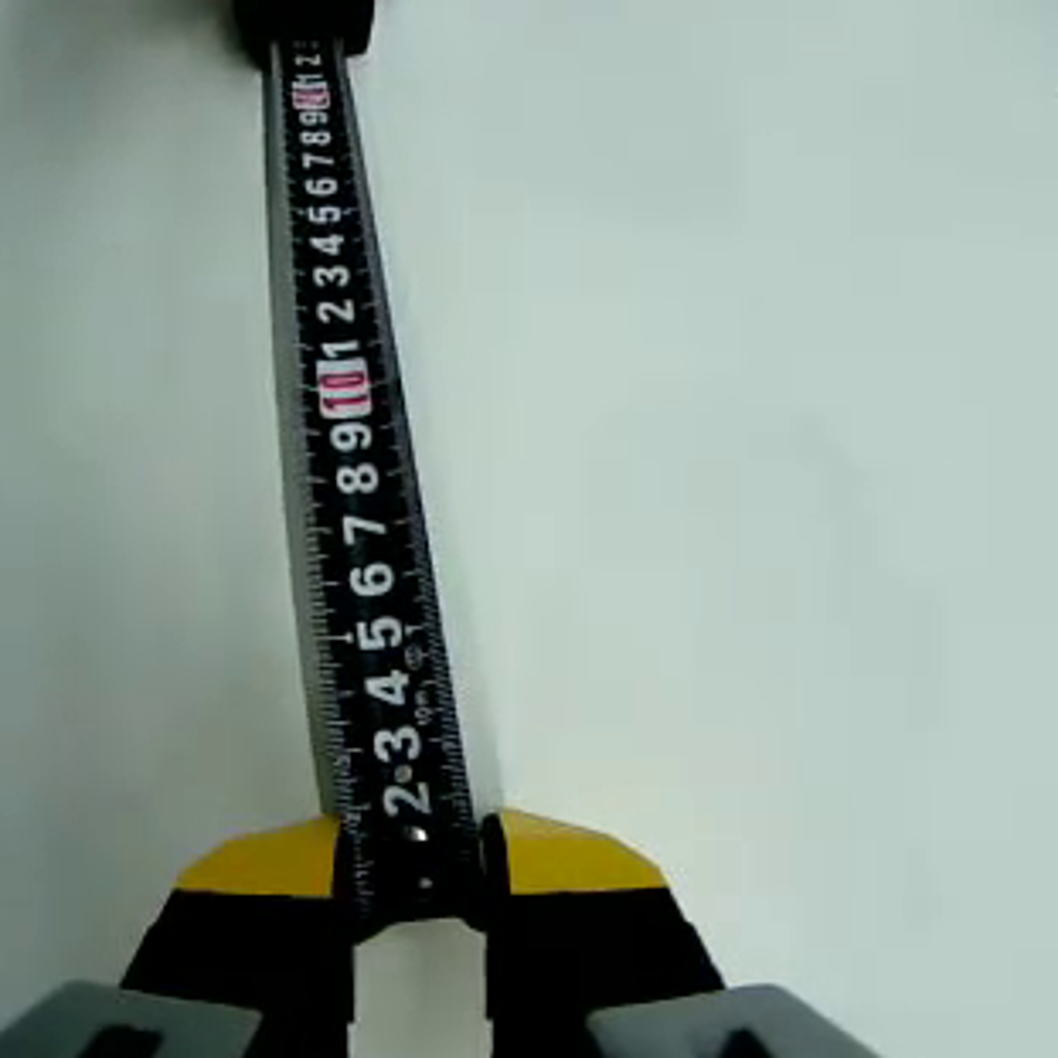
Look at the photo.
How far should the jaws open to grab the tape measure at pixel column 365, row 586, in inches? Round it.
1 in

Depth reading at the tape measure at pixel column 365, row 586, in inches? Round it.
5 in

